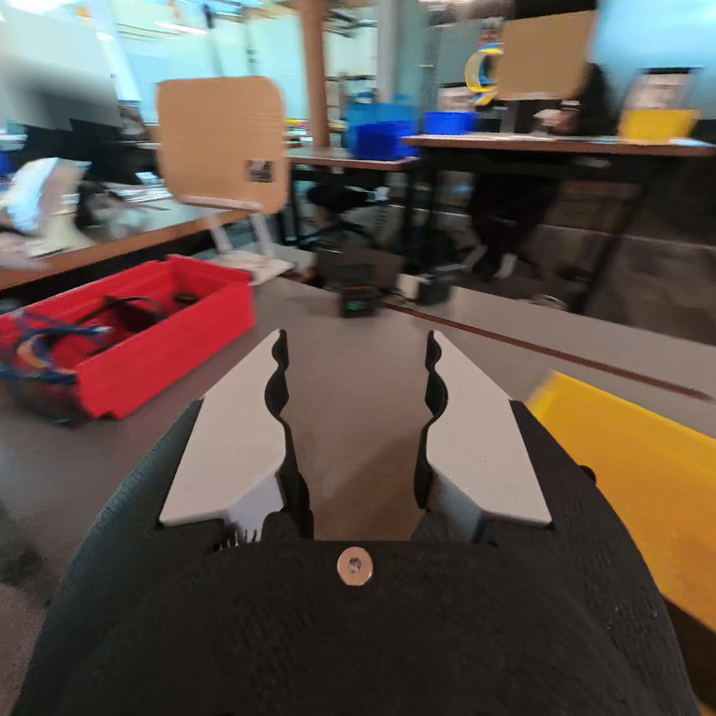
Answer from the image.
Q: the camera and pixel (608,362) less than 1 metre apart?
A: yes
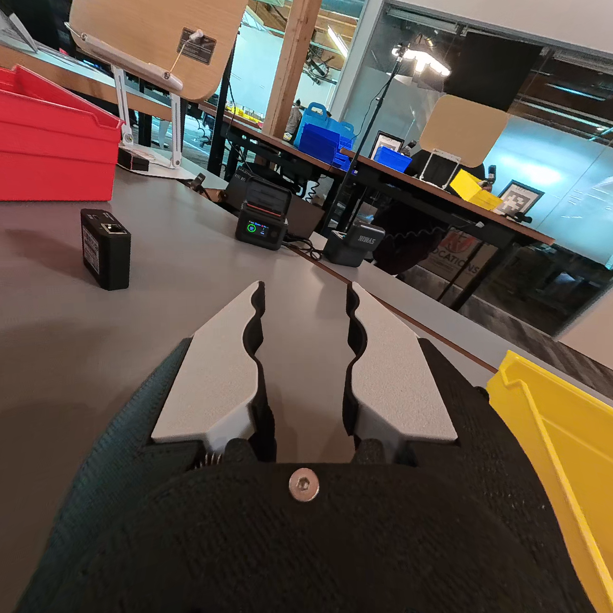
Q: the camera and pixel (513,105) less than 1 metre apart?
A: no
